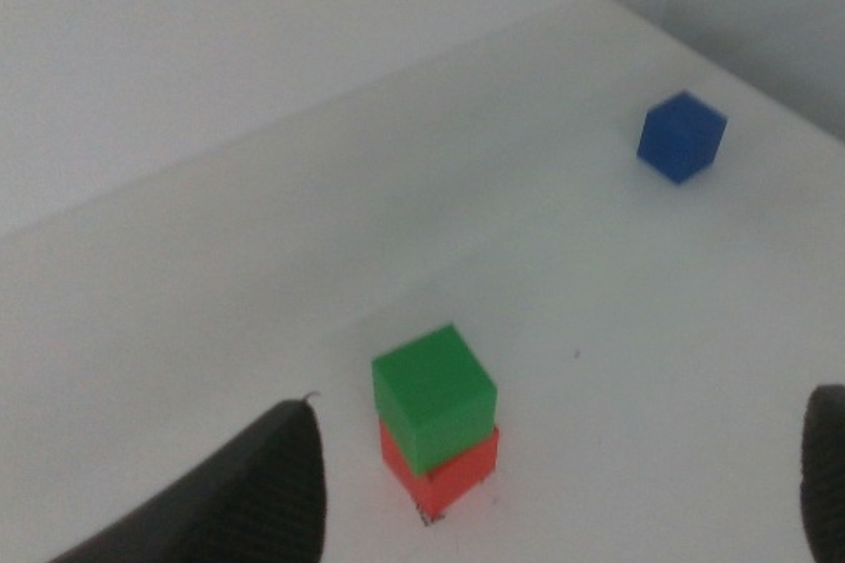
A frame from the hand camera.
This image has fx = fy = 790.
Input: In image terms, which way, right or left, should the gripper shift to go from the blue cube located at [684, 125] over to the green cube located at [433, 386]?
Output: left
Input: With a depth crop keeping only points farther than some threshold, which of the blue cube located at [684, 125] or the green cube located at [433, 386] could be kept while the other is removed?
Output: the blue cube
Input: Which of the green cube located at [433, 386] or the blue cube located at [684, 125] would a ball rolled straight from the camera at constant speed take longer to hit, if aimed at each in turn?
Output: the blue cube
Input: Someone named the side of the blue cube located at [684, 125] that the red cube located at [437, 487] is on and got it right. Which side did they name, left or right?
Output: left
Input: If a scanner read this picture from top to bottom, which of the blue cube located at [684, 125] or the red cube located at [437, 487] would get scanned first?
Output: the blue cube
